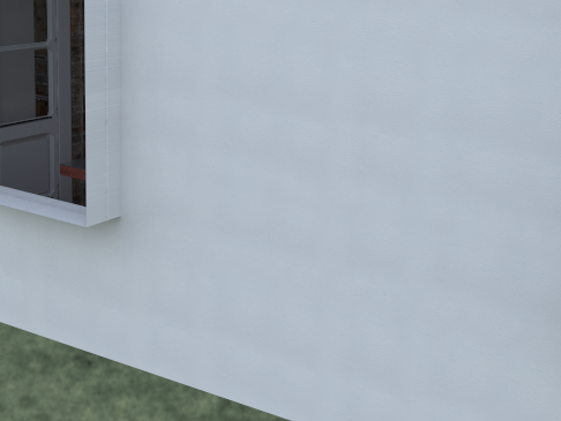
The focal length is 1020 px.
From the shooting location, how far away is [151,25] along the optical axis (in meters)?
4.29

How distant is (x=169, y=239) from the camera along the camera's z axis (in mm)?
4497

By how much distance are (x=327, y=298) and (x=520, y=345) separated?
32.1 inches

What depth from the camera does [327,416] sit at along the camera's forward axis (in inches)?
166

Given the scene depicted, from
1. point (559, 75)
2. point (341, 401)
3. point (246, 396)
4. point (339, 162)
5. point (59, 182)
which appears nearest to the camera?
point (559, 75)

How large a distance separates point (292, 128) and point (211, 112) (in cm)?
40

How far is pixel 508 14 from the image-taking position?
11.0ft

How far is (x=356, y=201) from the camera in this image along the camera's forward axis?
3893mm

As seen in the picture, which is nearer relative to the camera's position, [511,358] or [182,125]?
[511,358]

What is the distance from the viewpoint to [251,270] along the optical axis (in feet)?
14.0

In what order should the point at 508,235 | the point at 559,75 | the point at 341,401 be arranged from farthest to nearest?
the point at 341,401, the point at 508,235, the point at 559,75

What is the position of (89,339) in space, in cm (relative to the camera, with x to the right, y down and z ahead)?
(-87, 59, 492)

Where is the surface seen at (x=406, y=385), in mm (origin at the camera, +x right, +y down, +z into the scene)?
(485, 670, 3949)

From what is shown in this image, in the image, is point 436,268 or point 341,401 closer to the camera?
point 436,268

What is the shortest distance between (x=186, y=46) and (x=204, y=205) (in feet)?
2.18

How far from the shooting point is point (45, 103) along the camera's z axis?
10.1 metres

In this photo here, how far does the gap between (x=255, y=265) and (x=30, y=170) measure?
2567 millimetres

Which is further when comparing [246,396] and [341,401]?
[246,396]

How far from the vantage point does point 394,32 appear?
363cm

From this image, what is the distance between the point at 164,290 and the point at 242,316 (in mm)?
426

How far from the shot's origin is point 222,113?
13.7ft

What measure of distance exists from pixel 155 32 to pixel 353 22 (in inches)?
38.1

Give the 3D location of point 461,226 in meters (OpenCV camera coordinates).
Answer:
(0.65, 0.06, 3.66)
